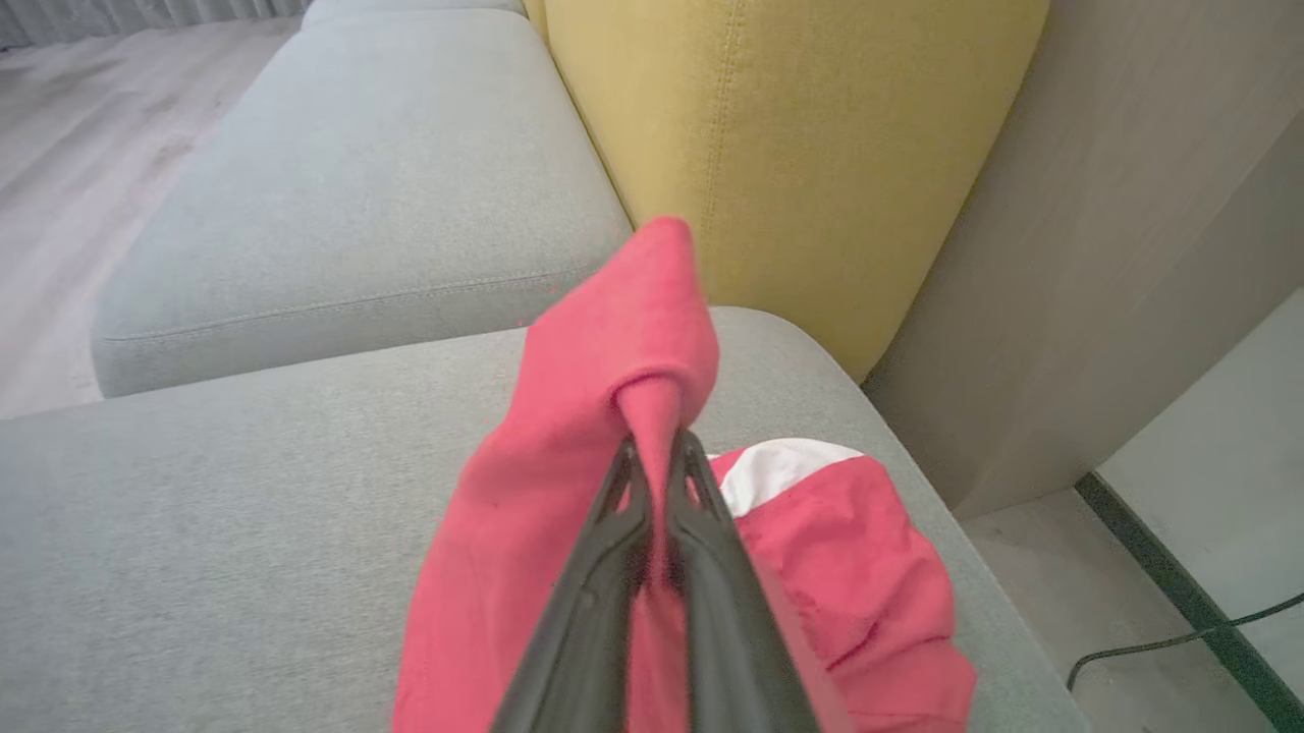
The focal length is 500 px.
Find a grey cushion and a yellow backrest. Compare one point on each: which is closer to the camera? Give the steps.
Grey cushion: at (391, 210), depth: about 52.2 cm
Yellow backrest: at (795, 118), depth: about 39.0 cm
Comparison: 39.0 < 52.2
Answer: yellow backrest
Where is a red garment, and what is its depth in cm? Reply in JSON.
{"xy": [884, 602], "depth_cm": 21.0}
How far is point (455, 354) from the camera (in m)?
0.377
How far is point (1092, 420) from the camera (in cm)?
57.4
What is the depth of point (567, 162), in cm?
63.2
